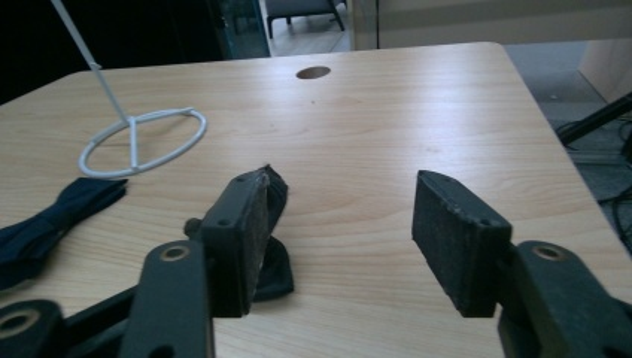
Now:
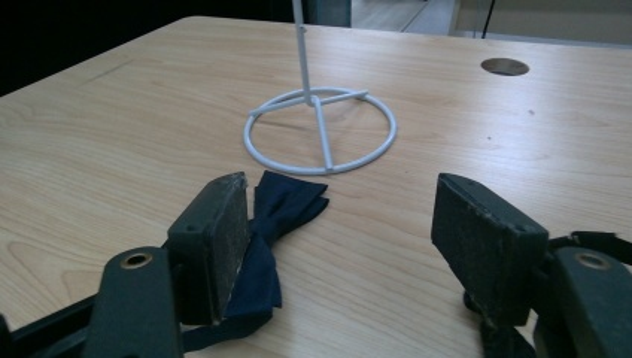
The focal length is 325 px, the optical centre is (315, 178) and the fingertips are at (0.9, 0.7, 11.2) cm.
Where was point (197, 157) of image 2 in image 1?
[36, 180]
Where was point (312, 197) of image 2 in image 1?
[103, 189]
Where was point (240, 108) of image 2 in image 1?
[88, 138]
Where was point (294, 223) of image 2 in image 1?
[89, 209]
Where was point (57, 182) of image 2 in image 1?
out of view
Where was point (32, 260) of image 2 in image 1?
out of view
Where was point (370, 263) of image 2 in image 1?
[141, 225]
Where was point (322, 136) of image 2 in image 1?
[132, 145]
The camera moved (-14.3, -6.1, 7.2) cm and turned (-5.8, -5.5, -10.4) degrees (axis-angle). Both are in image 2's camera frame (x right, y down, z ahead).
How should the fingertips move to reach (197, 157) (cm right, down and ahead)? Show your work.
Same point in image 1: (36, 180)
Lens distortion: small
With the camera's turn undone = (36, 180) rotated by (5.8, 5.5, 10.4) degrees = (90, 103)
Parallax in x = 90 - 197 = -107 px
Pixels from centre = 90 - 315 = -225 px
Depth = (focal length * move right - pixels from centre * move ahead) / parallax = (325 * (-14.3) - (-225) * 7.2) / (-107) = (-4647.5 - (-1620)) / (-107) = -3027.5 / (-107) = 28.3 cm
Right of the camera = (x - centre x) * depth / focal length = (197 - 315) * 28.3 / 325 = -10.3 cm
Down from the camera = (y - centre y) * depth / focal length = (157 - 178) * 28.3 / 325 = -1.8 cm
From the fingertips = (right, down, depth) - fingertips = (-10.3, -1.8, 28.3) - (0.9, 0.7, 11.2) = (-11.2, -2.5, 17.1) cm
If I closed now, would that point be between the fingertips? no
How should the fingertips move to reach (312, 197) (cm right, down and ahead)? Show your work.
Same point in image 1: (103, 189)
Lens distortion: small
With the camera's turn undone = (103, 189) rotated by (5.8, 5.5, 10.4) degrees = (148, 123)
Parallax in x = 148 - 312 = -164 px
Pixels from centre = 148 - 315 = -167 px
Depth = (focal length * move right - pixels from centre * move ahead) / parallax = (325 * (-14.3) - (-167) * 7.2) / (-164) = (-4647.5 - (-1202.4)) / (-164) = -3445.1 / (-164) = 21.0 cm
Right of the camera = (x - centre x) * depth / focal length = (312 - 315) * 21.0 / 325 = -0.2 cm
Down from the camera = (y - centre y) * depth / focal length = (197 - 178) * 21.0 / 325 = 1.2 cm
From the fingertips = (right, down, depth) - fingertips = (-0.2, 1.2, 21.0) - (0.9, 0.7, 11.2) = (-1.1, 0.5, 9.8) cm
If I closed now, would that point be between the fingertips? no
